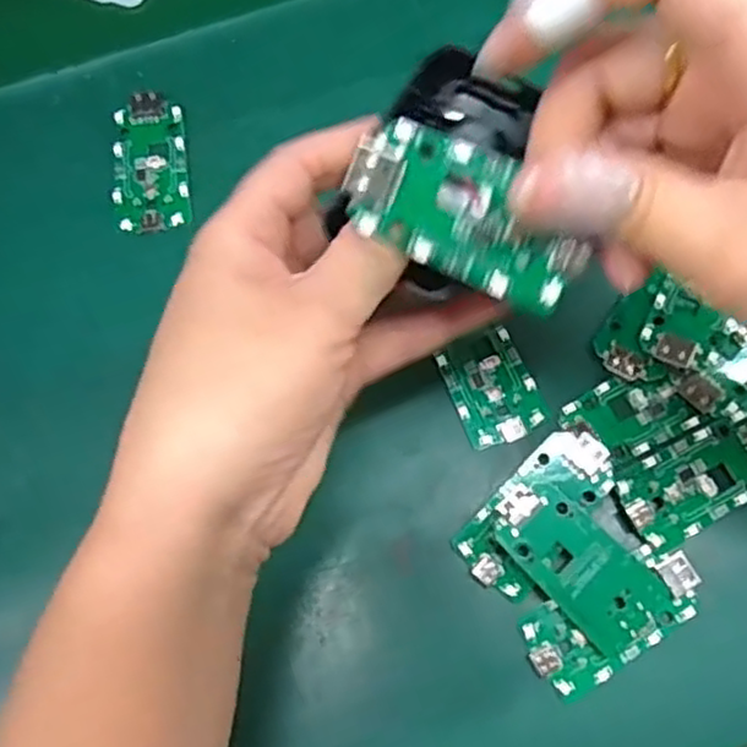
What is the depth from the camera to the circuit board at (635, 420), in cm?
29.2
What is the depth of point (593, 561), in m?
0.269
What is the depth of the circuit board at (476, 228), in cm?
19.8
